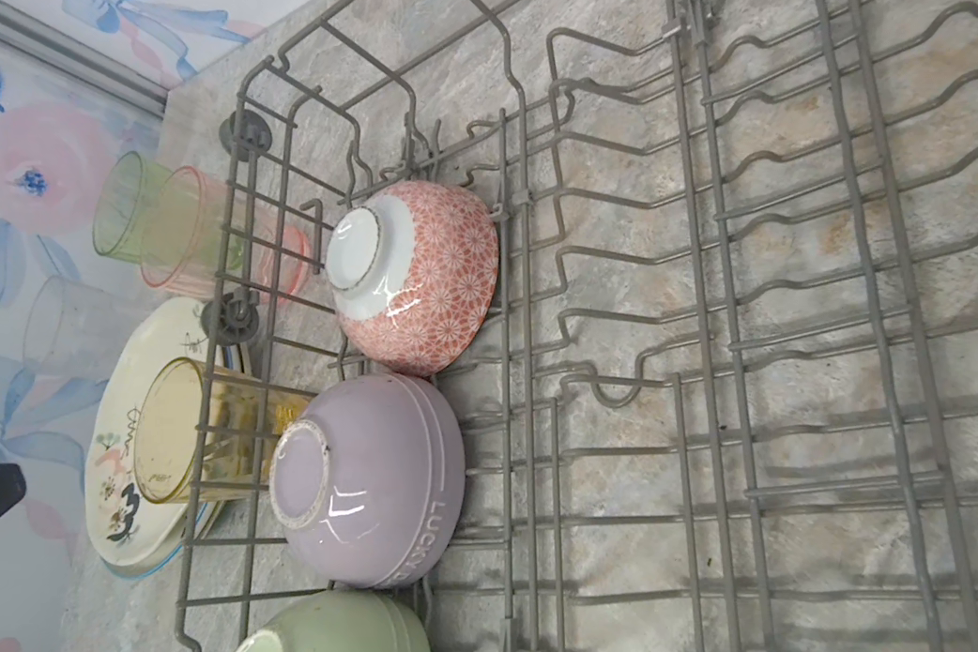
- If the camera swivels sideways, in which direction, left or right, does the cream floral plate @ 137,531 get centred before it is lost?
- left
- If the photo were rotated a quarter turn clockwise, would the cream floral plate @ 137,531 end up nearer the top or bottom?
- top
